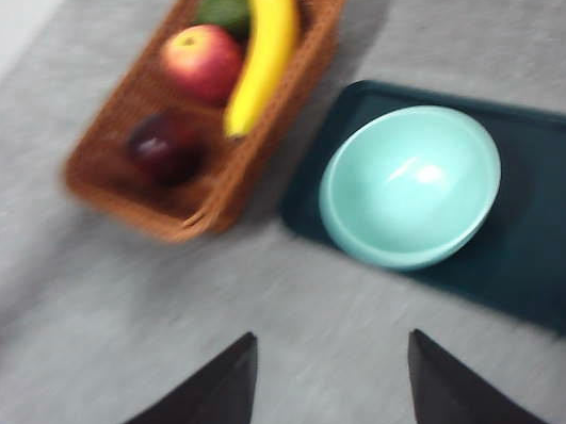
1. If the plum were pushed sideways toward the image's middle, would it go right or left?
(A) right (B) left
A
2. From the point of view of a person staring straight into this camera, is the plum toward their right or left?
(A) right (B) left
A
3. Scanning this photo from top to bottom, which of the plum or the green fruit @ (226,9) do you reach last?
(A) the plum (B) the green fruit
A
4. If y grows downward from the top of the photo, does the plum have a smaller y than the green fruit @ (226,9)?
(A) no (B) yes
A
